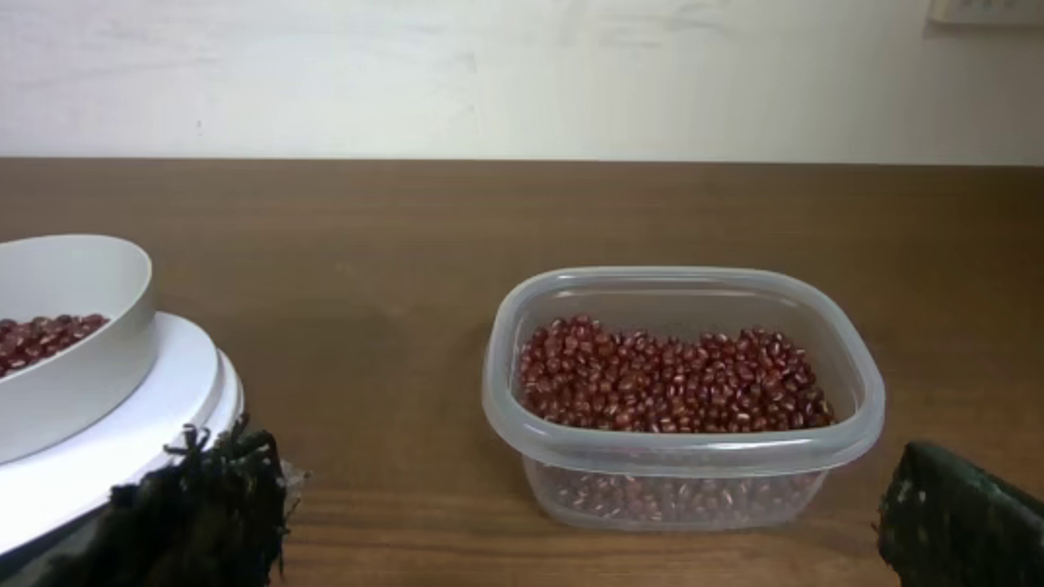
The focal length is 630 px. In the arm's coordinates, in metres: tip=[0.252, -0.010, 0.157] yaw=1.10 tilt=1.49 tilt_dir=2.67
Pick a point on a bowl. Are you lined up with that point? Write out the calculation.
Bowl: pixel (57, 397)
Where the gripper would land, going straight down: below the image
Gap right in the image ~ -0.207 m
Gap up in the image ~ 0.114 m
Image right, in the arm's axes = (cos(yaw), sin(yaw)) = (cos(1.10), sin(1.10)) = (0.454, 0.891)
Image up, in the arm's axes = (-sin(yaw), cos(yaw)) = (-0.891, 0.454)
Move = gap right * image right + gap up * image up = -0.207 * (0.454, 0.891) + 0.114 * (-0.891, 0.454) = (-0.196, -0.133) m
Target = tip + move = (0.252, -0.010) + (-0.196, -0.133) = (0.056, -0.143) m
Distance to move = sqrt((-0.196)**2 + (-0.133)**2) = 0.237 m
Lined up (within 0.02 m)? 0.237 >= 0.02, so no
